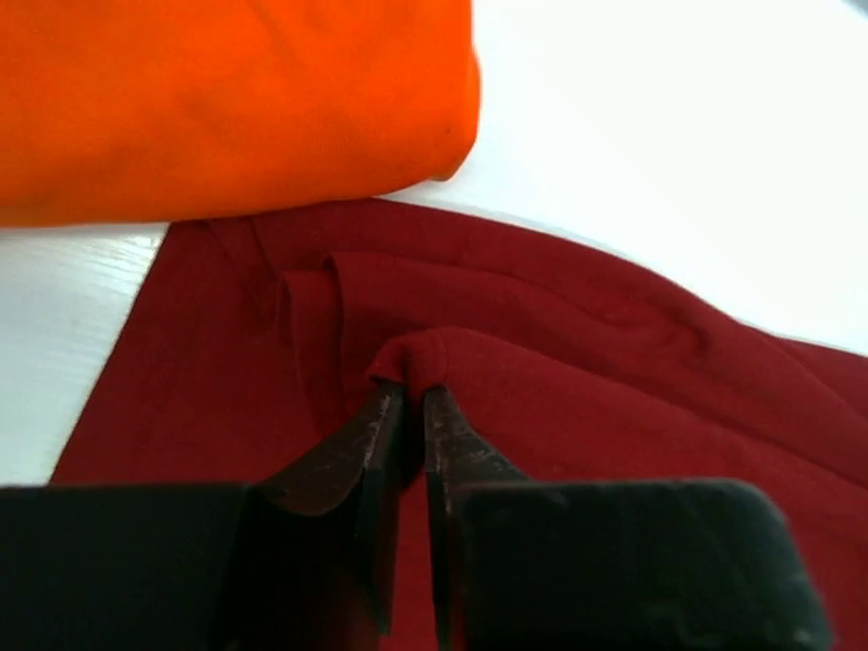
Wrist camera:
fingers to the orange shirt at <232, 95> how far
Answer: Distance is 101 mm.
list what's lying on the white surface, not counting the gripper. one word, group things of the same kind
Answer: Fabrics
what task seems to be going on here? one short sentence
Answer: The gripper is grasping a dark red cloth, likely to fold or move it.
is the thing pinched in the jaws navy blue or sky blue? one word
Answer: Red
